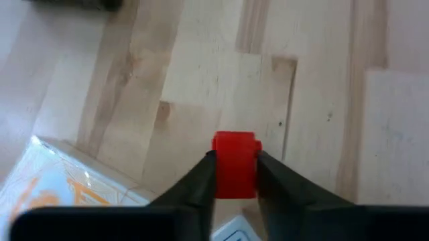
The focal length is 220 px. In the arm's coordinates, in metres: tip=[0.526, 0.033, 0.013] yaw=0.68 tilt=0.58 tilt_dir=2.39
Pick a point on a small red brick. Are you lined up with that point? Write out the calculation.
Small red brick: at (236, 164)
Where the gripper would land: (236, 160)
Offset right in the image ≈ 0.000 m
Offset up in the image ≈ -0.002 m
Image right, in the arm's axes = (cos(yaw), sin(yaw)) = (cos(0.68), sin(0.68)) = (0.778, 0.629)
Image up, in the arm's axes = (-sin(yaw), cos(yaw)) = (-0.629, 0.778)
Move = offset right * image right + offset up * image up = 0.000 * (0.778, 0.629) + (-0.002) * (-0.629, 0.778) = (0.001, -0.002) m
New position = tip + move = (0.526, 0.033) + (0.001, -0.002) = (0.527, 0.031) m
Length of the move = sqrt(0.001^2 + (-0.002)^2) = 0.002 m
Lined up (within 0.02 m)? 0.002 < 0.02, so yes
